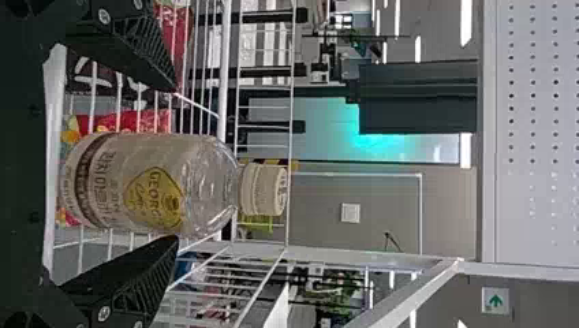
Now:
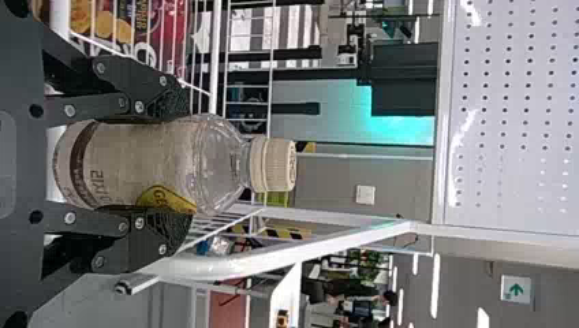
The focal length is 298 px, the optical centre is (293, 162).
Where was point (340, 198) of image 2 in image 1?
[326, 217]
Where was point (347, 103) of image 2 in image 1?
[334, 121]
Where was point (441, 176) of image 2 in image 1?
[489, 209]
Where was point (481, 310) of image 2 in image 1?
[460, 322]
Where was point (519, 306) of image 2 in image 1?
[499, 317]
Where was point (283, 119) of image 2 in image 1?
[264, 137]
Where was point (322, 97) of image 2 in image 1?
[308, 115]
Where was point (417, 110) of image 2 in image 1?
[405, 128]
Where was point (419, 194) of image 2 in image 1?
[404, 211]
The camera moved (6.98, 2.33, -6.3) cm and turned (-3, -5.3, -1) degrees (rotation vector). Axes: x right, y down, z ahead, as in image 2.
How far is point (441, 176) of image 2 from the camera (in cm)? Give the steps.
Same point in image 1: (489, 209)
Lens distortion: small
Corrected for the turn = (489, 209) rotated by (3, 5.3, 1) degrees = (529, 200)
Parallax in x = 529 - 441 = 88 px
Pixels from centre = 529 - 293 = 236 px
Depth = (focal length * move right - pixels from centre * move ahead) / parallax = (298 * 6.98 - 236 * (-6.3)) / 88 = (2080.04 - (-1486.8)) / 88 = 3566.84 / 88 = 40.5 cm
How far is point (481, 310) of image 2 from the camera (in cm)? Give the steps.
Same point in image 1: (460, 322)
Lens distortion: small
Corrected for the turn = (460, 322) rotated by (3, 5.3, 1) degrees = (490, 314)
Parallax in x = 490 - 481 = 9 px, too small to triangulate
Depth by eye: about 262.4 cm
